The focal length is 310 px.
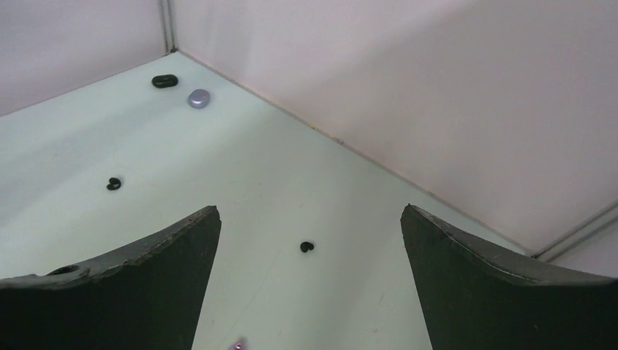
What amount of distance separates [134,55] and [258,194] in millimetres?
631

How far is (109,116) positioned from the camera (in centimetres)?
72.7

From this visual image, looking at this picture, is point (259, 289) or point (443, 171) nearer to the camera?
point (259, 289)

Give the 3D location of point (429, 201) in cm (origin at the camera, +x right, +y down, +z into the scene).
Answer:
(28.7, 6.1, 76.2)

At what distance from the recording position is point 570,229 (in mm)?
659

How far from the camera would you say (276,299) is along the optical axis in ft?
1.74

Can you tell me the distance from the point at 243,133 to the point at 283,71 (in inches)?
7.85

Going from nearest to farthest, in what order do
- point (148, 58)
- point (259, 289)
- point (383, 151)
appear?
point (259, 289) → point (383, 151) → point (148, 58)

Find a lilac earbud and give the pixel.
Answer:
[237,346]

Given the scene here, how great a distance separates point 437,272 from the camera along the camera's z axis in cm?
10.9

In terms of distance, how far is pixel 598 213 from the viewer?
0.61m

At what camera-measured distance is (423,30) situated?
0.60 meters

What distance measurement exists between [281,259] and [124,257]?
0.51 metres

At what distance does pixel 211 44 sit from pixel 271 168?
0.46m

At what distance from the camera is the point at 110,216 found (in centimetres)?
56.4

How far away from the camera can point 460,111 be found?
0.65m

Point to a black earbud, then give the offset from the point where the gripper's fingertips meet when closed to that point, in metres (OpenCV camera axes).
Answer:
[307,248], offset (-0.008, 0.121, 0.454)

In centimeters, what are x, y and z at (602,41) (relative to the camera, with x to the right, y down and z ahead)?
(45.0, -20.8, 48.2)

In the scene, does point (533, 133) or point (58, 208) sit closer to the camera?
point (58, 208)
